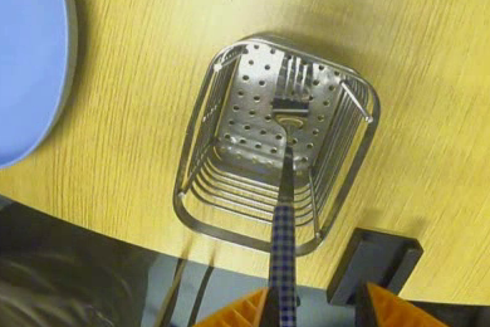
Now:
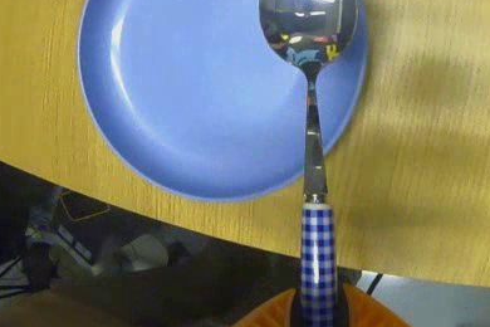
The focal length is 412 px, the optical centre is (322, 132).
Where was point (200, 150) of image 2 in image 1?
out of view
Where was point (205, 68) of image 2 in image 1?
out of view
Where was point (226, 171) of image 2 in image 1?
out of view
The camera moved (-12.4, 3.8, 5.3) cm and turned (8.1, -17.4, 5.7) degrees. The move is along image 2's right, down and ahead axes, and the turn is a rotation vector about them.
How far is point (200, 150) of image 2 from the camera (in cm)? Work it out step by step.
Match in image 1: out of view, so can't triangulate
Depth by eye ≈ 26.4 cm
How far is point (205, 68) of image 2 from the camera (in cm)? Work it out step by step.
Match in image 1: out of view, so can't triangulate
Depth by eye ≈ 26.2 cm
